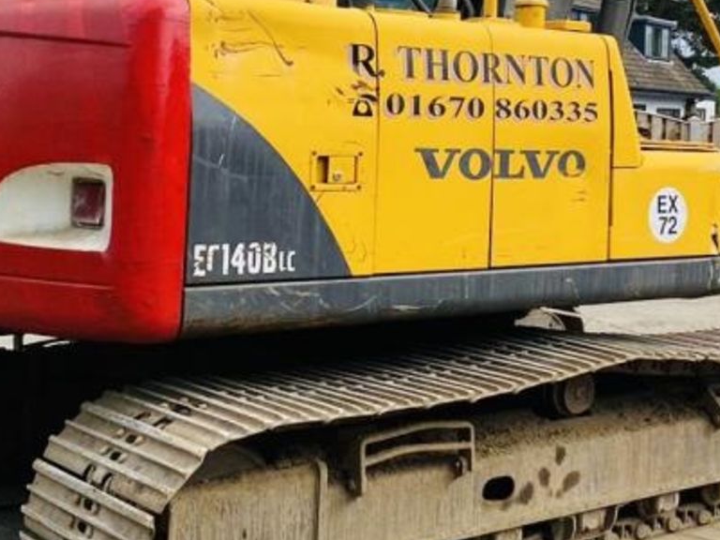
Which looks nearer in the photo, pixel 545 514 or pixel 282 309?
pixel 282 309

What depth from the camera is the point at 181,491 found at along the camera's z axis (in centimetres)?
383

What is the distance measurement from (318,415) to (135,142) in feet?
2.94

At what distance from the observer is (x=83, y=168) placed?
3756 mm

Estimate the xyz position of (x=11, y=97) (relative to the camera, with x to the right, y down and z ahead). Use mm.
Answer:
(-957, -482, 3875)

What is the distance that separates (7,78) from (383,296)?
48.9 inches

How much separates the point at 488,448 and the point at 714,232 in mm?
1301

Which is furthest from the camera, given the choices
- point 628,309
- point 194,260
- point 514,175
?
point 628,309

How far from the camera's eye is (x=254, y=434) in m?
3.79

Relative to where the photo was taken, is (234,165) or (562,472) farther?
(562,472)

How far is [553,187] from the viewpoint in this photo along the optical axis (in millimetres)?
4568

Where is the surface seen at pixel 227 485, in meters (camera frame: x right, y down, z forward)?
(-0.36, 0.59, 3.93)

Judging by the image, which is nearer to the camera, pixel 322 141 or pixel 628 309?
pixel 322 141

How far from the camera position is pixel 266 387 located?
4.17 metres

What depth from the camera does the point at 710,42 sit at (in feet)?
17.0

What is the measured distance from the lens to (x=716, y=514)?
5431mm

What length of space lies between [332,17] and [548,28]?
953 mm

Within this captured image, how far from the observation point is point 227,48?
12.4 ft

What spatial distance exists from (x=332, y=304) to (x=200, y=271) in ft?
1.47

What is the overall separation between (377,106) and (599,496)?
1738 millimetres

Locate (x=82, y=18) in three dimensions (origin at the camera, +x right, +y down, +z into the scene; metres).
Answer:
(-0.75, -0.68, 3.75)

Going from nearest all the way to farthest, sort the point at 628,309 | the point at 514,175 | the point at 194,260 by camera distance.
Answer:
the point at 194,260
the point at 514,175
the point at 628,309

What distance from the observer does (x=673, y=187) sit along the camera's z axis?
4974 millimetres
